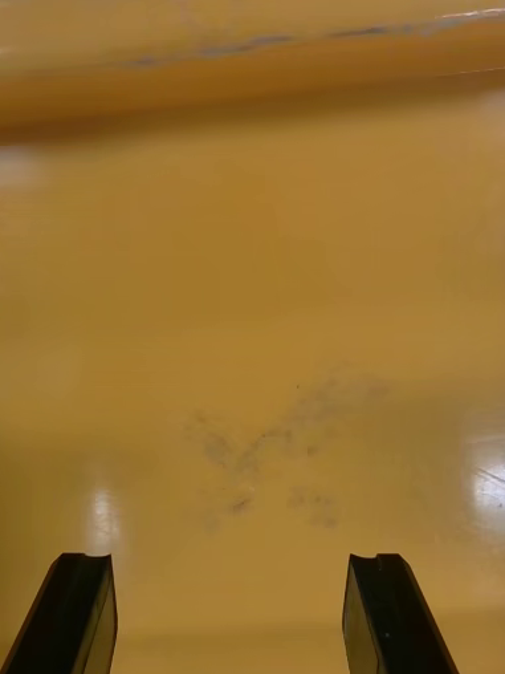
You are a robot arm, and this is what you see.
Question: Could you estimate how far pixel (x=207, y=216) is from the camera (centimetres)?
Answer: 18.0 cm.

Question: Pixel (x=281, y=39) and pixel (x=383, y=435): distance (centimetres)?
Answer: 15.3 cm.

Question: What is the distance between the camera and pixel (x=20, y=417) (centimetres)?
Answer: 20.6 cm.

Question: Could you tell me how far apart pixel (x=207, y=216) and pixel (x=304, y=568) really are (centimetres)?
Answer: 15.7 cm.

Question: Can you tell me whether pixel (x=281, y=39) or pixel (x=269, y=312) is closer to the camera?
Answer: Pixel (x=281, y=39).

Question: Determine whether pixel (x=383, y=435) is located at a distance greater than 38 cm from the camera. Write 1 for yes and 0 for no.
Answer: 0

